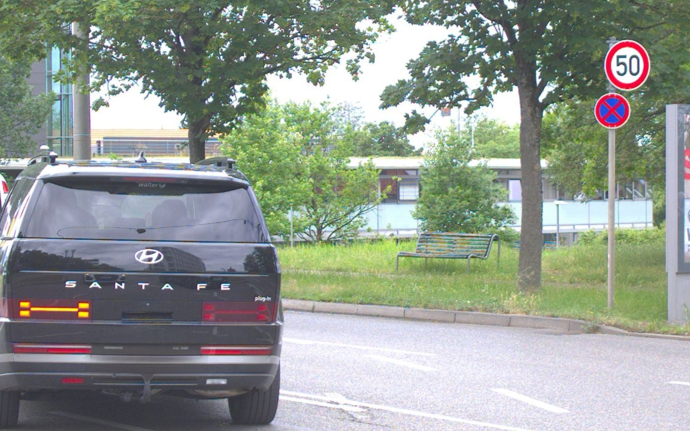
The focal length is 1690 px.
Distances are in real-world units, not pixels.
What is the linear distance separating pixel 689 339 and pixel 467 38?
6.27 m

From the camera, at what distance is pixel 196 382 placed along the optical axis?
9.62 metres

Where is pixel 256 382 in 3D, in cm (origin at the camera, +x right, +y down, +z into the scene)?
(-50, 94, 961)

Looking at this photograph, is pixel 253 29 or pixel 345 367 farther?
pixel 253 29

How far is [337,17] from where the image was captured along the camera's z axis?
87.8ft

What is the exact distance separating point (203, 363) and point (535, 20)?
44.2 feet

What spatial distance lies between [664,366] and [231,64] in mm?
14263

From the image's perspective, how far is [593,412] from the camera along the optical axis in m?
12.2

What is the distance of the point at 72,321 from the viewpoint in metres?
9.46

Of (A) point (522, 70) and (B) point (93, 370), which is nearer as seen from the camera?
(B) point (93, 370)

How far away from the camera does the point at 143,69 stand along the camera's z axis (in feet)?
96.9

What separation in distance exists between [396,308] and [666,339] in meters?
4.93

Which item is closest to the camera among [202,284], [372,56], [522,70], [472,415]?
[202,284]

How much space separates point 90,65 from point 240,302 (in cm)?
2195

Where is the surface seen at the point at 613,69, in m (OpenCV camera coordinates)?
(3.57, -1.93, 22.64)

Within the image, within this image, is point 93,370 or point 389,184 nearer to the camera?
point 93,370

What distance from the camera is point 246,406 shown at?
32.1 ft

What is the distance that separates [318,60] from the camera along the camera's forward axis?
31.5 metres

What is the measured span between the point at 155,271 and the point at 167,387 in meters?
0.67

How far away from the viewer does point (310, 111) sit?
74.0m

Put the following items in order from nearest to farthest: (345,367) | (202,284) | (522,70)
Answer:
(202,284)
(345,367)
(522,70)

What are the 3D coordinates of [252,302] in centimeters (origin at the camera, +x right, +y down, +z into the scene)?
(-53, 49, 961)

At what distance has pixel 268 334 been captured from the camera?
31.6ft
